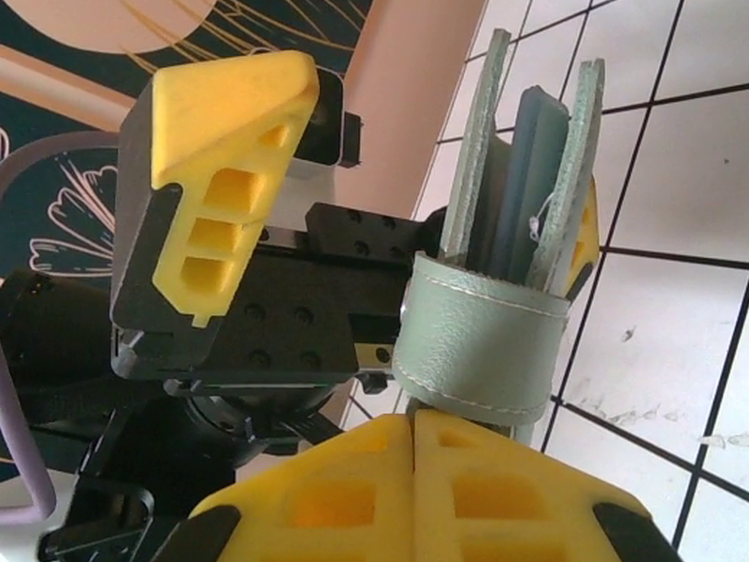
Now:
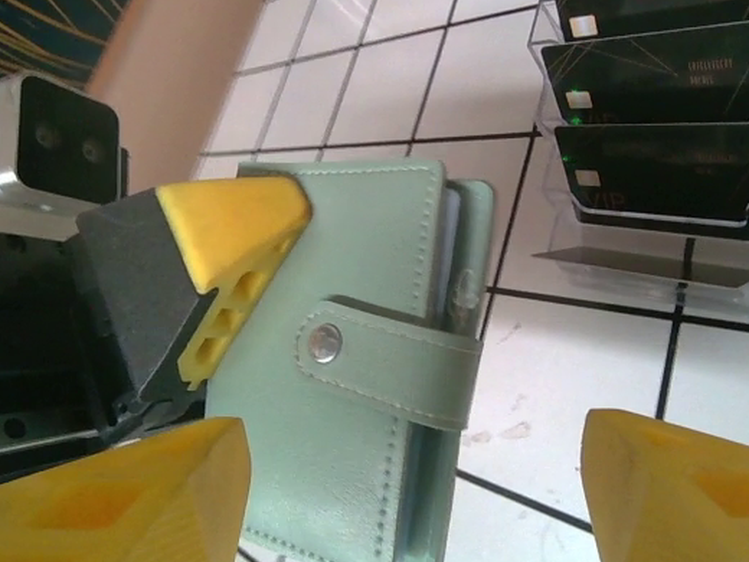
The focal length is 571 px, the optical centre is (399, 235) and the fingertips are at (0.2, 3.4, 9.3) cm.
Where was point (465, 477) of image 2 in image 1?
[720, 484]
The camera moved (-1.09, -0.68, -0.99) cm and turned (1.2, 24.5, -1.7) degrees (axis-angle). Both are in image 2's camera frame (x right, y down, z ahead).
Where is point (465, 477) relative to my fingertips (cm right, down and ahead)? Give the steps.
Same point in image 1: (720, 484)
Lens distortion: small, but the shift is too small to rely on once the turn is undone
Depth by eye ≈ 29.5 cm
Right of the camera = (x − centre x) × depth ÷ focal length = (465 − 399) × 29.5 ÷ 571 = 3.4 cm
Down from the camera = (y − centre y) × depth ÷ focal length = (477 − 235) × 29.5 ÷ 571 = 12.5 cm
Offset = (right, down, depth) − fingertips = (3.4, 12.5, 29.5) − (0.2, 3.4, 9.3) = (3.2, 9.1, 20.2) cm
Between the fingers? no
